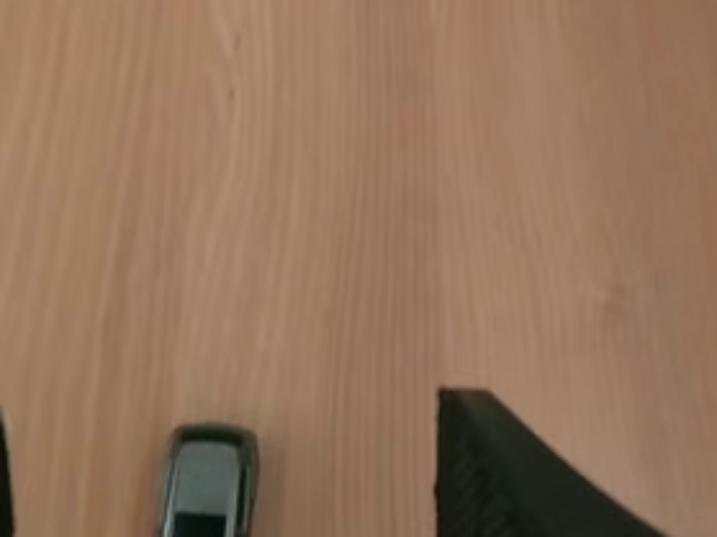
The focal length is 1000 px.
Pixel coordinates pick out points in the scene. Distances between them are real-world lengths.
straight-line distance point (39, 1) to point (304, 39):
3.9 in.
viewer distance to point (345, 52):
14.3 in.
sensor-to-point (630, 353) distance:
13.1 in.
depth reading for point (304, 39):
14.3 in.
point (353, 517) camera depth:
11.7 in.
